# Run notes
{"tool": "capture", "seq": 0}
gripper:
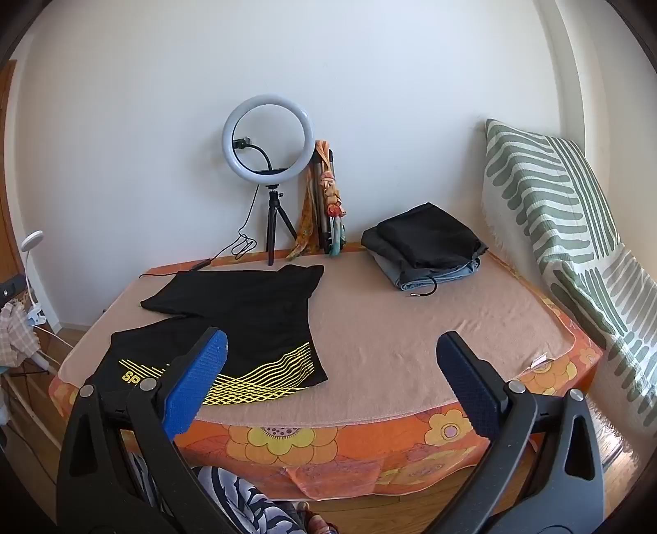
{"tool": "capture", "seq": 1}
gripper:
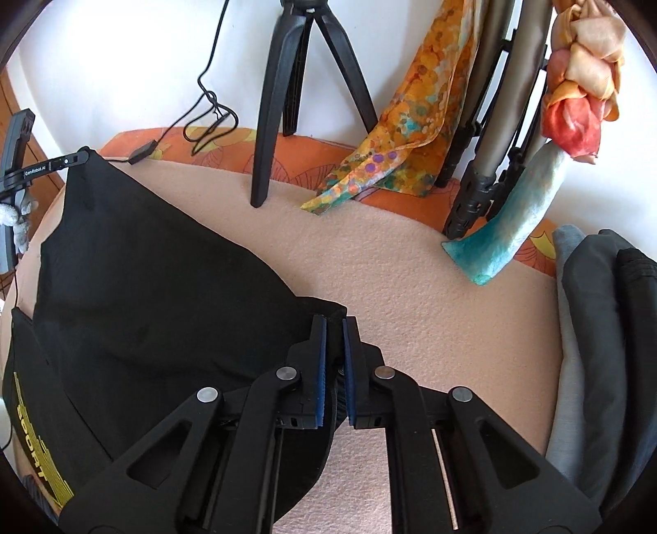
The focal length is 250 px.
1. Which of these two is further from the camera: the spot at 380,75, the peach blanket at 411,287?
The spot at 380,75.
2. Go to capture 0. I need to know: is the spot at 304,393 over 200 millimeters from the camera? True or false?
true
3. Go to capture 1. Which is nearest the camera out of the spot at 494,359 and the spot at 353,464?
The closer one is the spot at 353,464.
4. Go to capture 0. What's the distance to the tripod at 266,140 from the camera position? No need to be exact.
664 millimeters or so.
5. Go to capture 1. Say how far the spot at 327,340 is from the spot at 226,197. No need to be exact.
Best guess: 138 millimeters.
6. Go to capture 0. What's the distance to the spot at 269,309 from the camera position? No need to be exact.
487 millimeters or so.
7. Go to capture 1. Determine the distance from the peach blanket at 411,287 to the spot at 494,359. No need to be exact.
My estimate is 69 millimeters.
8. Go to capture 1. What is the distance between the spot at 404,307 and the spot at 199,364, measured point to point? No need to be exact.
Best guess: 110 millimeters.
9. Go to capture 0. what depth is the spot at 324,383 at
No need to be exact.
About 331 millimeters.
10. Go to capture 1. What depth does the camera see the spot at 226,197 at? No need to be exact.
The spot at 226,197 sits about 181 millimeters away.
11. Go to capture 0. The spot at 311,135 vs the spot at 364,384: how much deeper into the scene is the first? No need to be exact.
By about 273 millimeters.
